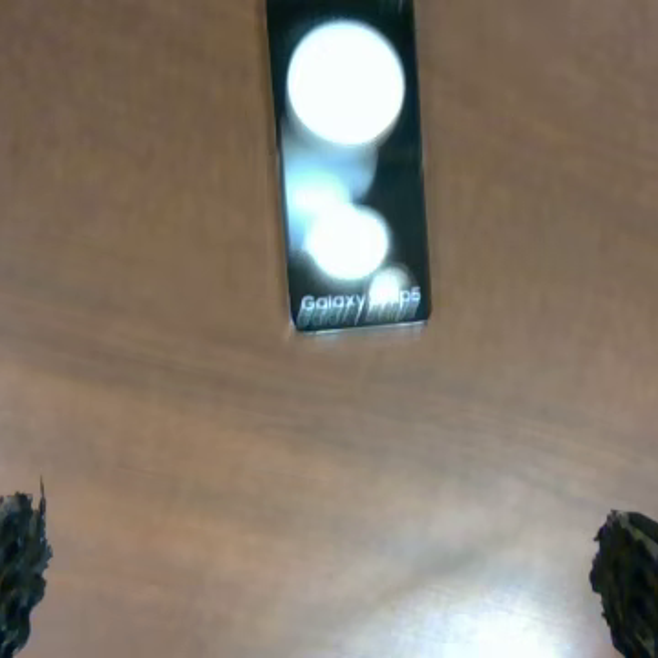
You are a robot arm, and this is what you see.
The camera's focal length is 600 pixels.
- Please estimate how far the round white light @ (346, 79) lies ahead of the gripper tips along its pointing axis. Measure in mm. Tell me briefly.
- Something like 245 mm.
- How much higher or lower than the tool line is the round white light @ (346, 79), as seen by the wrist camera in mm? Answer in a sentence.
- Moving 55 mm up aligns it.
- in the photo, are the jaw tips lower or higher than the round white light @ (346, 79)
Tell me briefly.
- In the photo, the jaw tips appear lower than the round white light @ (346, 79).
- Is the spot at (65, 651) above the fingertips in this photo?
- No.
